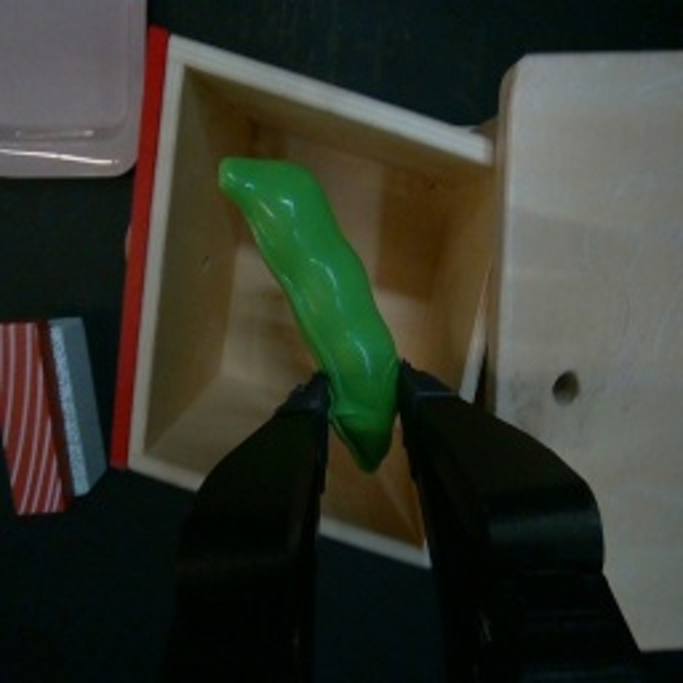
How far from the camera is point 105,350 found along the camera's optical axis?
8.99 inches

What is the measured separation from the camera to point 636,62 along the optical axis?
0.11m

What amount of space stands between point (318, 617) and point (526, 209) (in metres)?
0.22

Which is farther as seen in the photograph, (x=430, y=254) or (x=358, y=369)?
(x=430, y=254)

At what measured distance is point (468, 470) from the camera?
82 millimetres

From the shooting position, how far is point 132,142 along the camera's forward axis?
20.7 cm

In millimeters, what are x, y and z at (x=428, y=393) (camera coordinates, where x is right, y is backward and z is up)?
(25, -119, -11)

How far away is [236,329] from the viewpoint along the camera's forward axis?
0.22 meters

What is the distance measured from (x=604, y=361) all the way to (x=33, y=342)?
0.24 m

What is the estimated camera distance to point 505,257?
0.12 metres

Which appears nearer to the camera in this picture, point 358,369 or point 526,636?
point 526,636

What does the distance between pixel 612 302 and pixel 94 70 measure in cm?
23.7

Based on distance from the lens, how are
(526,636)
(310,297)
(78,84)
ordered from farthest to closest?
(78,84), (310,297), (526,636)

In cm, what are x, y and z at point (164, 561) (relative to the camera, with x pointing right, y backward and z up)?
(-10.6, -24.9, -9.8)

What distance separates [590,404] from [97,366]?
0.769 ft

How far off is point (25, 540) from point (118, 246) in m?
0.14

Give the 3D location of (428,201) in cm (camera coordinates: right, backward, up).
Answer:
(4.5, -21.6, 5.5)

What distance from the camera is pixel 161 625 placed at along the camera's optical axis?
0.835 ft

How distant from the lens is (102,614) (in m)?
0.25

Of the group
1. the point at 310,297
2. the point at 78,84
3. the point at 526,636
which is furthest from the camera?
the point at 78,84

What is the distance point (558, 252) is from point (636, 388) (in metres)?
0.04

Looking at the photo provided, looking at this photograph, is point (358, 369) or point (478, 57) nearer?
point (358, 369)

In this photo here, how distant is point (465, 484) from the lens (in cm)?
8.2
